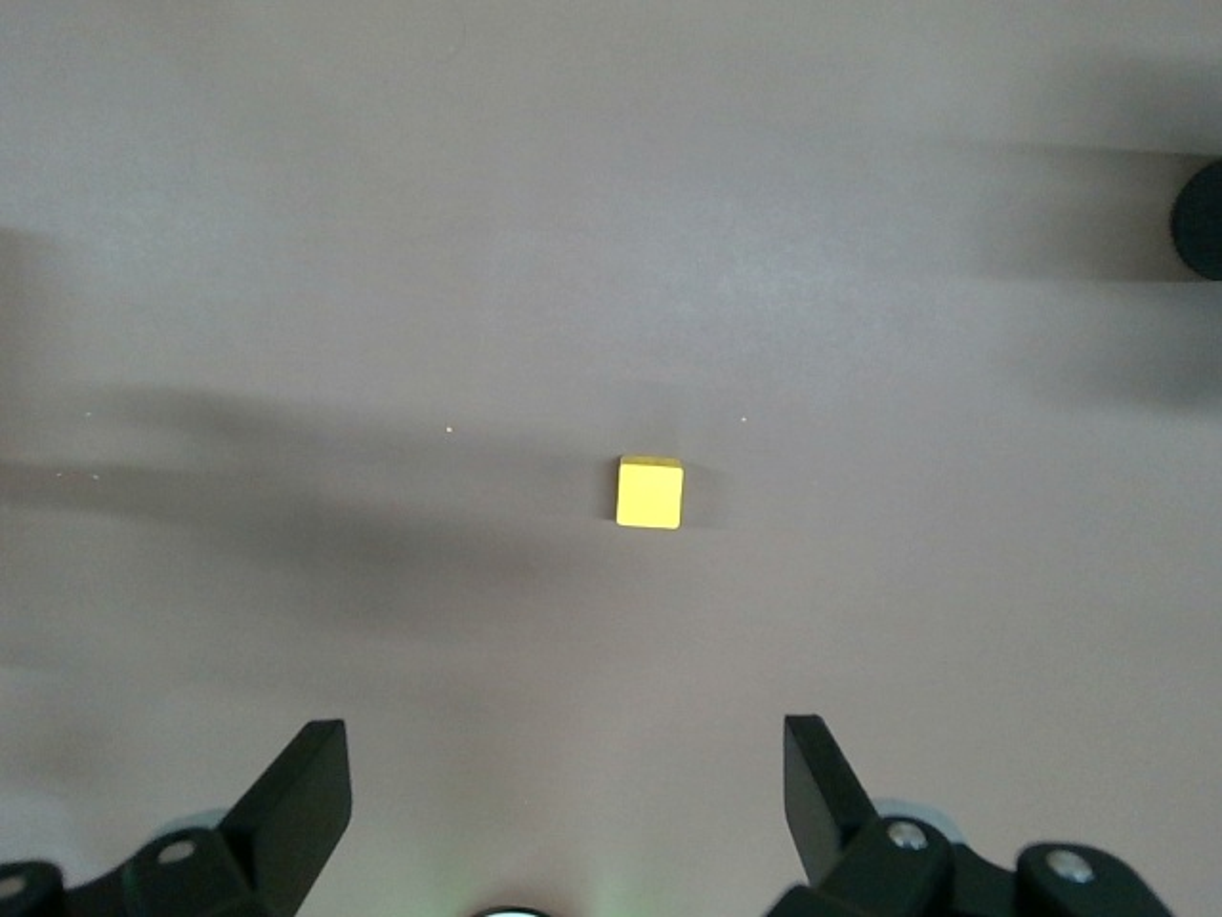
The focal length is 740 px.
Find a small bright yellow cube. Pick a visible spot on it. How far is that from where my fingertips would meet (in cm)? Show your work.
Where the fingertips would meet: at (567, 730), depth ≈ 16.4 cm
Small bright yellow cube: at (652, 478), depth ≈ 57.4 cm
Ahead = object depth − fingertip depth = 57.4 − 16.4 = 41.0 cm
Right of the fingertips ≈ 3.9 cm
Down from the fingertips ≈ -4.7 cm
Distance = √(ahead² + right² + down²) = √(41.0² + 3.9² + (-4.7)²) = 41.5 cm
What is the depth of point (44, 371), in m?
0.631
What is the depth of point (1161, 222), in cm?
58.0
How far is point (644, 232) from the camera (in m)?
0.596
